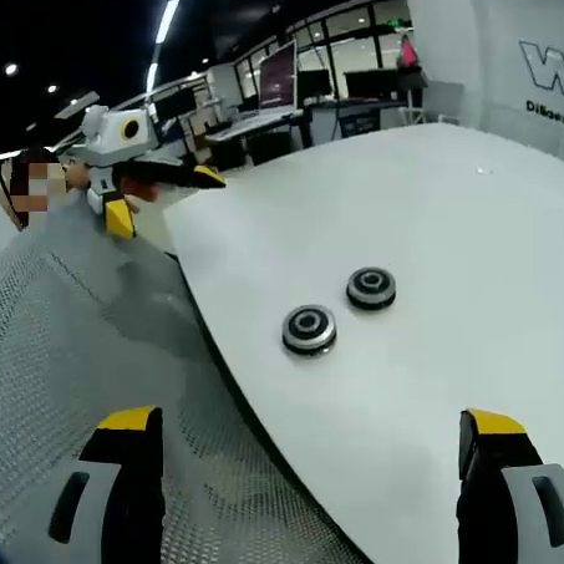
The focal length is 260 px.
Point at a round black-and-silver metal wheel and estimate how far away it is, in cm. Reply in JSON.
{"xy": [310, 326], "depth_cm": 18.8}
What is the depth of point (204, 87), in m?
2.988
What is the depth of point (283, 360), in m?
0.185
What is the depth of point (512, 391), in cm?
13.6
